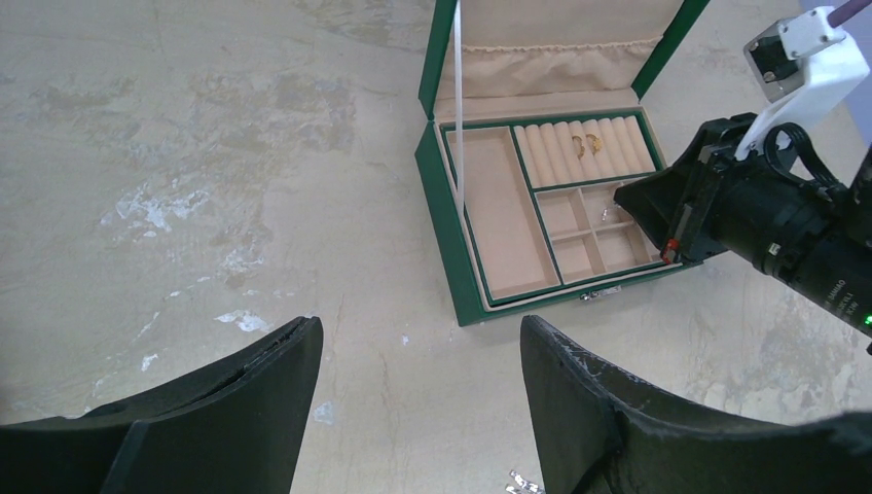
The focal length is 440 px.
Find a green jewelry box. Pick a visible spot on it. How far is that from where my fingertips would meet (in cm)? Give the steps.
Where the fingertips would meet: pixel (419, 326), depth ≈ 14.8 cm
Green jewelry box: pixel (565, 59), depth ≈ 37.9 cm
Ahead = object depth - fingertip depth = 37.9 - 14.8 = 23.1 cm
Right of the fingertips ≈ 11.3 cm
Down from the fingertips ≈ -19.0 cm
Straight-line distance = √(ahead² + right² + down²) = √(23.1² + 11.3² + (-19.0)²) = 32.0 cm
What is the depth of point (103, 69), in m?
0.371
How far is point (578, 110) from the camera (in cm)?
41.8
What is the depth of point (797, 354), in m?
0.478
